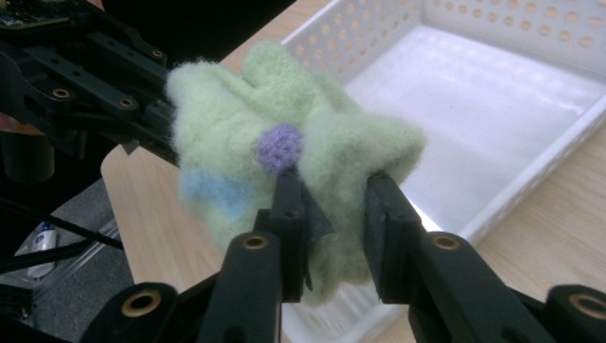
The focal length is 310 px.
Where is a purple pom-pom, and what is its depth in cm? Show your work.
Position in the image: (279, 150)
Edges: (259, 160), (300, 136)
Size in the image = sqrt((300 - 259)^2 + (160 - 136)^2) = 48 px
Real size ≈ 1.4 cm
Depth = focal length * real size / size in the image = 310 * 1.4 / 48 = 9.0 cm
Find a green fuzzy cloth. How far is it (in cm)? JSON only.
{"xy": [232, 106], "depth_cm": 10.3}
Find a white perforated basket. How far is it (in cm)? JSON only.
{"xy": [482, 67], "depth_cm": 27.5}
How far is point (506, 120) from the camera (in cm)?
24.1
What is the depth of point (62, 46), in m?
0.150
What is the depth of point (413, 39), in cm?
32.4
